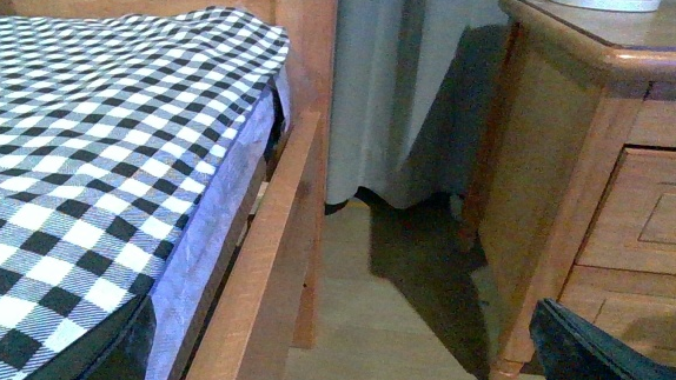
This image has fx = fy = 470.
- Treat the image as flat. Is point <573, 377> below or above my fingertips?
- Below.
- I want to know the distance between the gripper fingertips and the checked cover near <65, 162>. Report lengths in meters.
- 0.152 meters.
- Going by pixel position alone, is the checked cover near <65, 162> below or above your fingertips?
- Above.
